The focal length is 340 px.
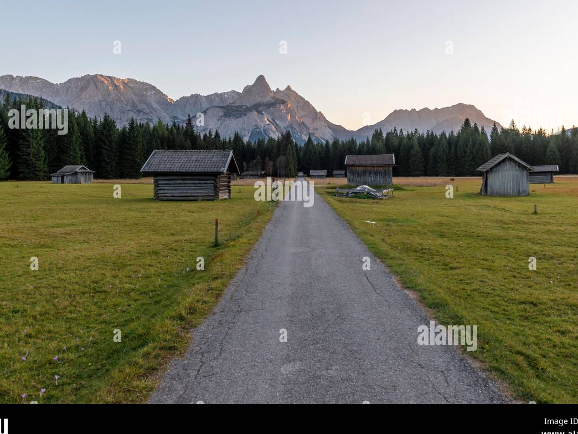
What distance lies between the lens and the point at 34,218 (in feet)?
82.0

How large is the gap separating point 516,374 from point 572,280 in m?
8.19

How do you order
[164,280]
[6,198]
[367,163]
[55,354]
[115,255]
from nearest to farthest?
[55,354] → [164,280] → [115,255] → [6,198] → [367,163]

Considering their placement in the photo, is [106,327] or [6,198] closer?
[106,327]

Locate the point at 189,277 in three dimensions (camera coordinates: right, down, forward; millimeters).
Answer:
(-3451, 2100, 11744)

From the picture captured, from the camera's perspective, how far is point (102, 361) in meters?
6.63

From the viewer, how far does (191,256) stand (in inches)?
581

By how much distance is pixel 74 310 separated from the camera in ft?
30.2

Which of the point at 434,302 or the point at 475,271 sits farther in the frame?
the point at 475,271

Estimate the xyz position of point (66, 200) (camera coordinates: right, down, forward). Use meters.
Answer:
(-25.19, -1.88, 38.26)

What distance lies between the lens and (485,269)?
12.8 metres

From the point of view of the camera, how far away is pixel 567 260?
13844 millimetres

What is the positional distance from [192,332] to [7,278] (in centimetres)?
880

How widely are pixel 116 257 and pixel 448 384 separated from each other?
1346 cm

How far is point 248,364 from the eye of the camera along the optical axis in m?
5.80

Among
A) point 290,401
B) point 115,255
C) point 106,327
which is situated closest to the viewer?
point 290,401

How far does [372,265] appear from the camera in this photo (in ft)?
41.4

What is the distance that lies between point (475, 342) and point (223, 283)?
679 cm

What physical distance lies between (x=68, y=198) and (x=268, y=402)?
4380 cm

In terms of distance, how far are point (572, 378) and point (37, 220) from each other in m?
29.0

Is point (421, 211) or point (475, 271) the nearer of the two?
point (475, 271)

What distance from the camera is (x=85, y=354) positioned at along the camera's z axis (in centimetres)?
699

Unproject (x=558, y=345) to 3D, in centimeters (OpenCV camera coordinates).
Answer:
(554, 263, 711)
